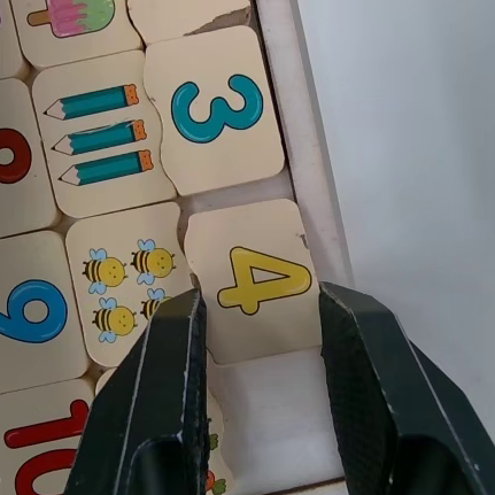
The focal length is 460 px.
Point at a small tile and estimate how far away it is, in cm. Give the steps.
Pixel: (10, 284)
Opposite edges: (1, 240), (32, 386)
Apparent size = √((32 - 1)² + (386 - 240)²) = 149 px
Physical size ≈ 3.5 cm
Distance = focal length × physical size / apparent size = 460 × 3.5 / 149 = 10.8 cm
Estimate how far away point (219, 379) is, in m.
0.11
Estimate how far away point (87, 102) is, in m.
0.10
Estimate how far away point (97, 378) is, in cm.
10.8
